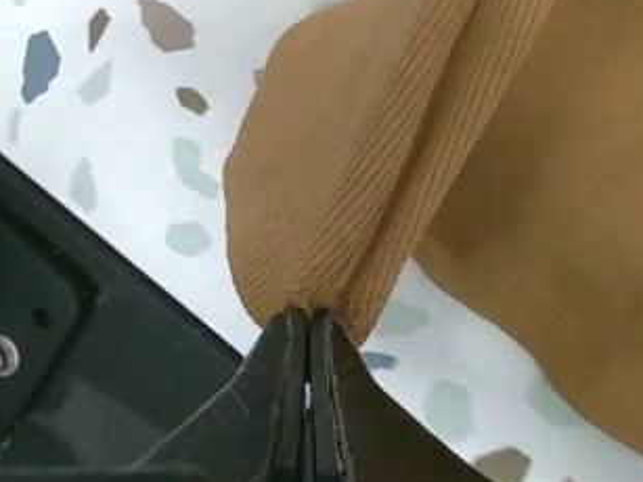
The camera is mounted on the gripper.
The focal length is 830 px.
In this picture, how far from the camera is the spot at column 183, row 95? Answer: 23.3 cm
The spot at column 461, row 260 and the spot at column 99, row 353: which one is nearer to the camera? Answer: the spot at column 461, row 260
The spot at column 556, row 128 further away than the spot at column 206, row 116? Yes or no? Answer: no
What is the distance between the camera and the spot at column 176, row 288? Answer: 24.5 cm
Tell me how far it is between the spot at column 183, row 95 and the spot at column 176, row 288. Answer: 5.6 cm
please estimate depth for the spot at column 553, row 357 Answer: 21.4 cm
